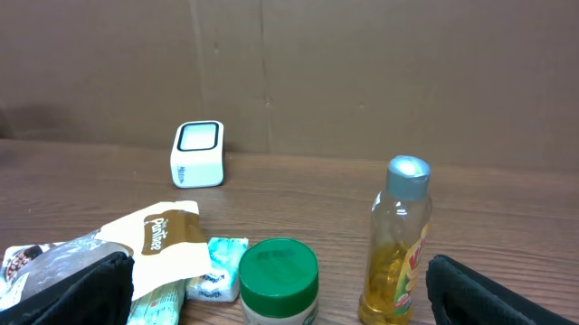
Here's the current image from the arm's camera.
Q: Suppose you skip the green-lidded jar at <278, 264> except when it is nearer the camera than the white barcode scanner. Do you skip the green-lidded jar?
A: no
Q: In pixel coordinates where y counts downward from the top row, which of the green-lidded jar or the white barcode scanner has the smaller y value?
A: the white barcode scanner
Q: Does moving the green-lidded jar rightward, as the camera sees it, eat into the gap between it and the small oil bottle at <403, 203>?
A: yes
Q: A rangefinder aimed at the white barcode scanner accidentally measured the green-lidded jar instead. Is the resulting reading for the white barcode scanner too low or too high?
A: too low
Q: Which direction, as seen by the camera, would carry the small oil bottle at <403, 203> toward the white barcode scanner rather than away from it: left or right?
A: left
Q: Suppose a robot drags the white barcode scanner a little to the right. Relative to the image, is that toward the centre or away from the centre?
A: toward the centre
